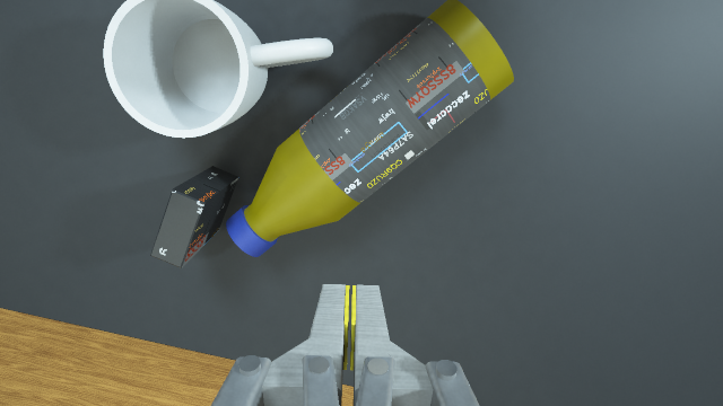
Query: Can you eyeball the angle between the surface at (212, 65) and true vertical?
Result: about 90°
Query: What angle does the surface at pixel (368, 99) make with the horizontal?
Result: about 35°
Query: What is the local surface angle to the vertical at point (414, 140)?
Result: about 56°
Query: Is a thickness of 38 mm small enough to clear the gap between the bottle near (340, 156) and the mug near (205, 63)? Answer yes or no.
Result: no
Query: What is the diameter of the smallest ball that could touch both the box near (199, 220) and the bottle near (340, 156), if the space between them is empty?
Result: about 8 mm
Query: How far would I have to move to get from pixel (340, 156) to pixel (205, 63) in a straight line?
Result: about 112 mm
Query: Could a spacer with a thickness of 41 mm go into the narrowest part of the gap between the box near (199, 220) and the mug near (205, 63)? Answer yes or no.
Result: no
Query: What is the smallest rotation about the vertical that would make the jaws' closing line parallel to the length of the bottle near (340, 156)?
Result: about 42°
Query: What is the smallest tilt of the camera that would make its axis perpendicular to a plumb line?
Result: about 74°
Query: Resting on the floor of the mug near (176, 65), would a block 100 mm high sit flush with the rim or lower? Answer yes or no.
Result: no
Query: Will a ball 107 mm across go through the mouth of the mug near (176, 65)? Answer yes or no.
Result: no
